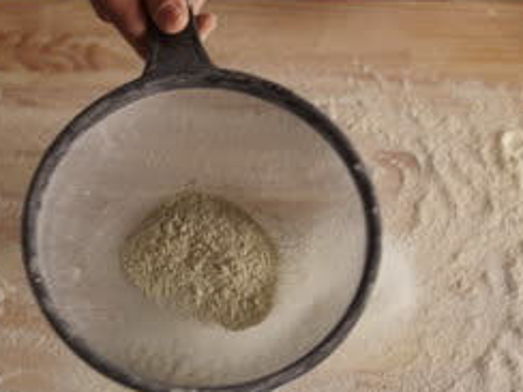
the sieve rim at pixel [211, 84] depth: 79.6 centimeters.
